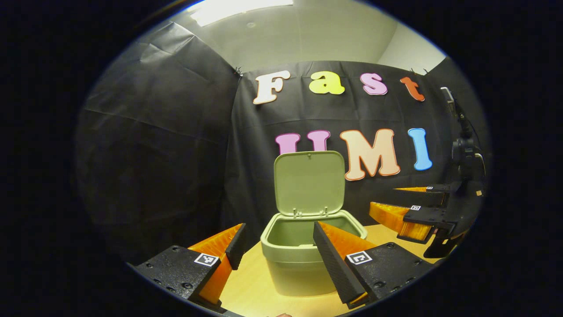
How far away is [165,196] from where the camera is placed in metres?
0.385

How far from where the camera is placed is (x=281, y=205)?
1.250ft

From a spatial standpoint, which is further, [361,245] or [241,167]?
[241,167]

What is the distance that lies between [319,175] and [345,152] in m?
0.417

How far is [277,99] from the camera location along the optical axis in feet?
2.697

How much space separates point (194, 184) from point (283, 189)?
0.449 m

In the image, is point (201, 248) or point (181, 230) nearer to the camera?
point (201, 248)

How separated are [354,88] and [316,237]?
0.939 metres

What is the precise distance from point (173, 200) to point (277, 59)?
1.773 meters

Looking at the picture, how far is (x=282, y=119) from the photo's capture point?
80.4cm

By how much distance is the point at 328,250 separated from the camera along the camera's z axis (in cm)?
8.5

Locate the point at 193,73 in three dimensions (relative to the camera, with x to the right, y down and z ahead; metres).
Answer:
(-0.429, -0.484, 0.456)

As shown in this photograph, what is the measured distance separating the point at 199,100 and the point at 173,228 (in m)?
0.677

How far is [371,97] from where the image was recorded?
2.160 feet

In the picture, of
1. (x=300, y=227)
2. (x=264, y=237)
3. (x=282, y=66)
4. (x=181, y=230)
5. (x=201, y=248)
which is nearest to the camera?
(x=201, y=248)

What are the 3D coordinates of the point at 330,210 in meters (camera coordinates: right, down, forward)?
(0.139, 0.160, 0.361)

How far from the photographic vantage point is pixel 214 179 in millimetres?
724

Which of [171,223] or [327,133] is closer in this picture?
[171,223]

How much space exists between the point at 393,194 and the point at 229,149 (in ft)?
3.468

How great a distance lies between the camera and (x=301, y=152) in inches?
14.12

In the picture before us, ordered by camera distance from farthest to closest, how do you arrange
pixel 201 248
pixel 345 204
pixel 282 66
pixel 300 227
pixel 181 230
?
pixel 282 66, pixel 345 204, pixel 181 230, pixel 300 227, pixel 201 248

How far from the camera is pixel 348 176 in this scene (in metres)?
0.679

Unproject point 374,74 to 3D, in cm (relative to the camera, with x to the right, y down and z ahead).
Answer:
(65.3, -69.0, 64.1)
